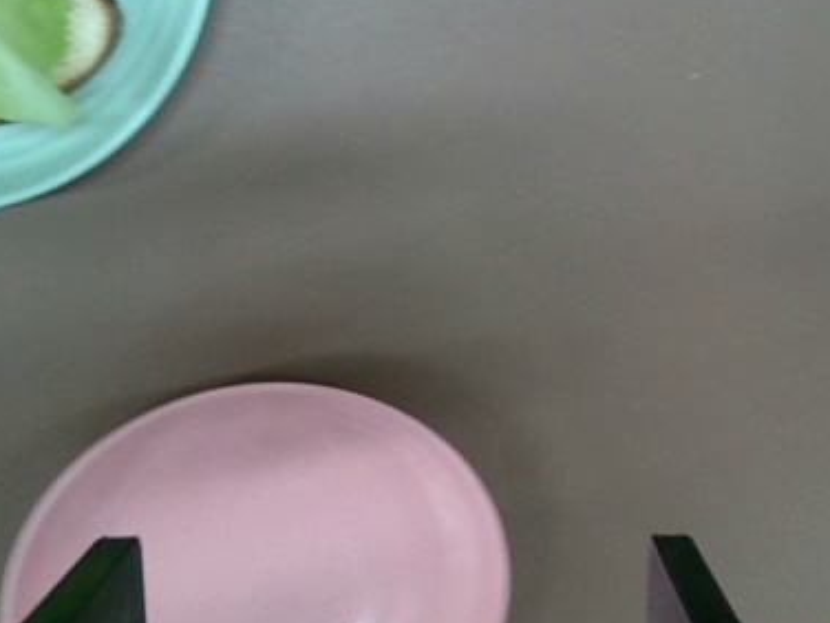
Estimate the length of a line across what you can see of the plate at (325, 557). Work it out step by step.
True size ~ 19.5 cm
Edges: (7, 567), (506, 567)
Size in the image = 506 - 7 = 499 px
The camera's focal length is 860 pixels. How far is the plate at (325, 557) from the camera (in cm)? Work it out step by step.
Depth = focal length * true size / size in the image = 860 * 19.5 / 499 = 33.6 cm
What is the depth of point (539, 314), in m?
0.368
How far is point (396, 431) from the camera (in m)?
0.351
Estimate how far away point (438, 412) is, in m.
0.368
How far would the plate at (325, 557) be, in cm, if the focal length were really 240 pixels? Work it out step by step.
Depth = focal length * true size / size in the image = 240 * 19.5 / 499 = 9.4 cm
